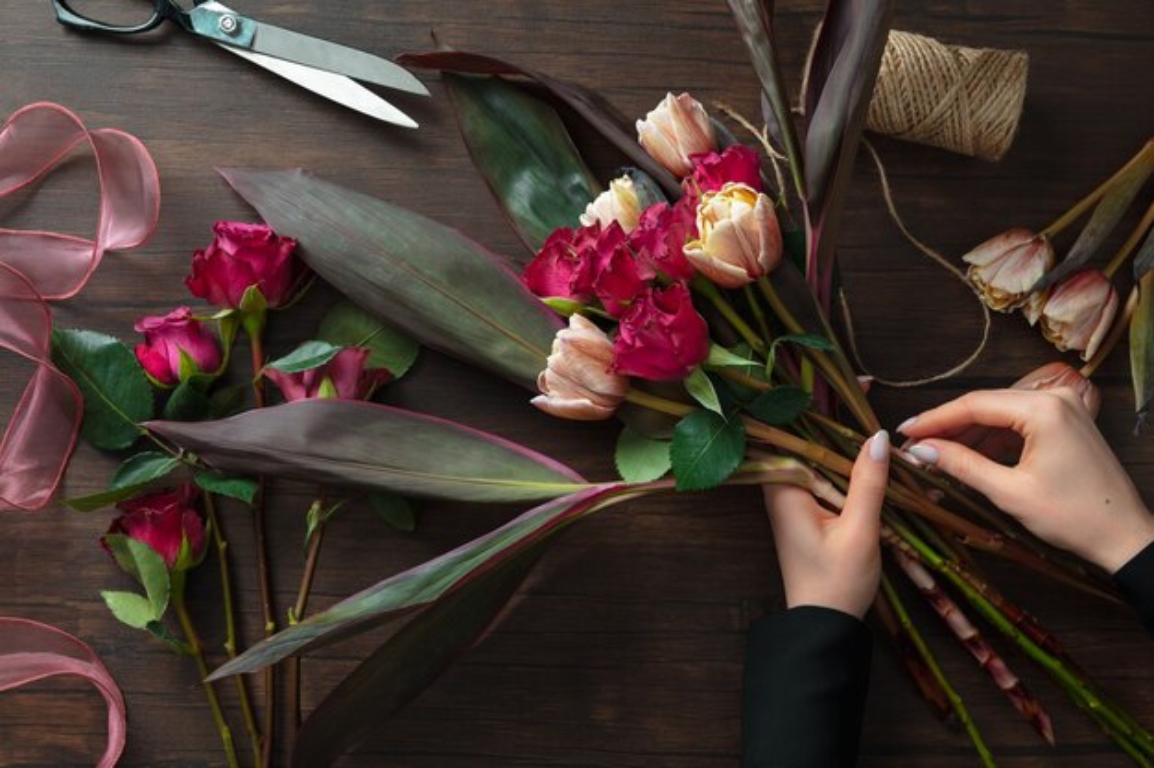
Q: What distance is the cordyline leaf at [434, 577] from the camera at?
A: roughly 1.012m
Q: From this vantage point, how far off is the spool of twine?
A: roughly 1.127m
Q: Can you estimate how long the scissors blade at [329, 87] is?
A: roughly 0.134m
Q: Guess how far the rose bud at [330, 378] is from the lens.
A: roughly 1.101m
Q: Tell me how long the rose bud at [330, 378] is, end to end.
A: roughly 0.073m
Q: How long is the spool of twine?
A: roughly 0.088m
